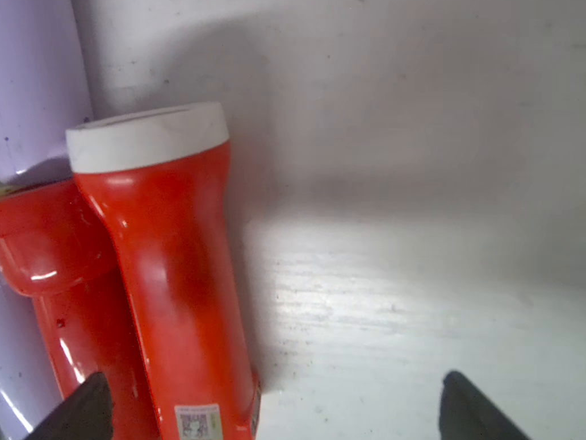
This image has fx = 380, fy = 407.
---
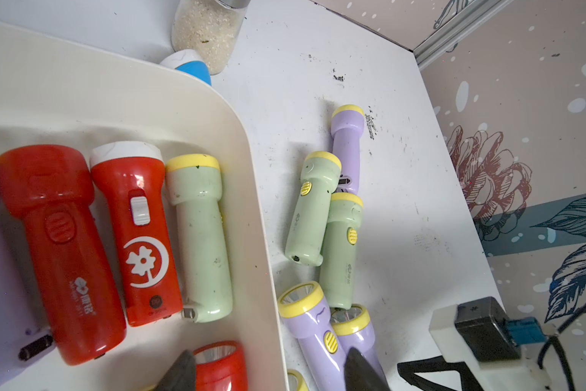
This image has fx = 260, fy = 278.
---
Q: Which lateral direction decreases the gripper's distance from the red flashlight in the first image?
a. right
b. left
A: b
